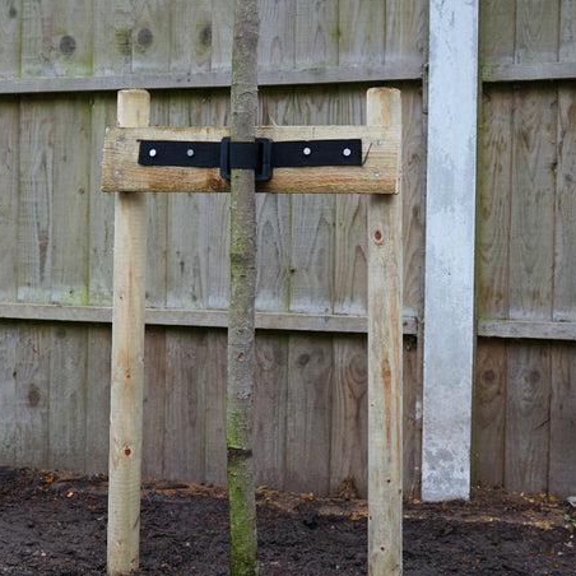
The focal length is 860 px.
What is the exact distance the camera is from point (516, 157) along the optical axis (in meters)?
3.67

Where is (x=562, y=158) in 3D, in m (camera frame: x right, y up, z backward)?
(1.15, 0.55, -3.64)

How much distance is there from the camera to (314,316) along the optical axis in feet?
12.4

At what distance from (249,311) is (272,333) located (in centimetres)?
139

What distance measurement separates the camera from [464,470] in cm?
370

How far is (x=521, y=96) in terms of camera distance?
3.65 meters

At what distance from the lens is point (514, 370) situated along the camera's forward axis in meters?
3.75

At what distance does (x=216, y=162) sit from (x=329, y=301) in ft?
4.54

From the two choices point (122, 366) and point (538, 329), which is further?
point (538, 329)

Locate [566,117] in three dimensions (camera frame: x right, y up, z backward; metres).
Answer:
(1.17, 0.71, -3.62)

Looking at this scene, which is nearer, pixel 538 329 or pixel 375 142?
pixel 375 142

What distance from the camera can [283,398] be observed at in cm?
391

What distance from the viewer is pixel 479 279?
3.74 m

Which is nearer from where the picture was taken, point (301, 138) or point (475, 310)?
point (301, 138)

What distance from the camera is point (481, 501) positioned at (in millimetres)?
3701

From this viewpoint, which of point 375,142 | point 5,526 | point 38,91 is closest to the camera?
point 375,142

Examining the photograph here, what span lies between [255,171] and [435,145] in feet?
4.31

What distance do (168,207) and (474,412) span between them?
5.42 feet

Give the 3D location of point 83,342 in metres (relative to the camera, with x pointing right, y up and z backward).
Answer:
(-0.99, -0.26, -4.11)

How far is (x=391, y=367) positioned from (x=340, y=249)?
1296mm

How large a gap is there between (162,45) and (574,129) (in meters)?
1.86

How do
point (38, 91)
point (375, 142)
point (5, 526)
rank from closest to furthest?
1. point (375, 142)
2. point (5, 526)
3. point (38, 91)

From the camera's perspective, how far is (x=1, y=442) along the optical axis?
426 cm
